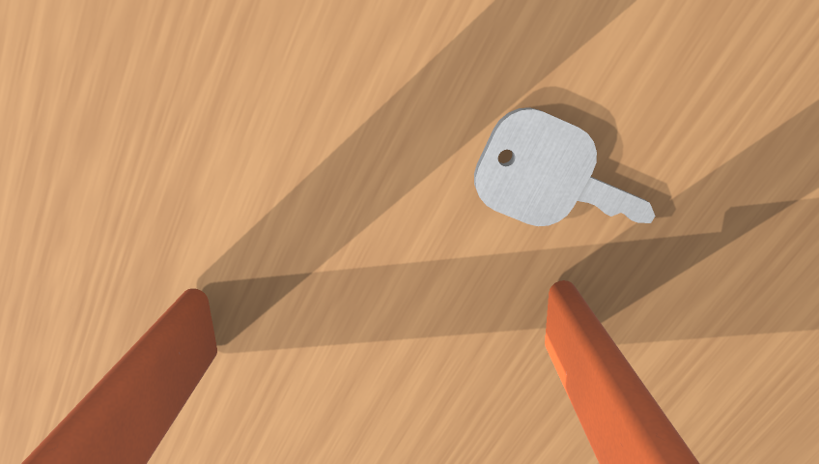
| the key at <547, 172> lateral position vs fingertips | Right by 4 centimeters |
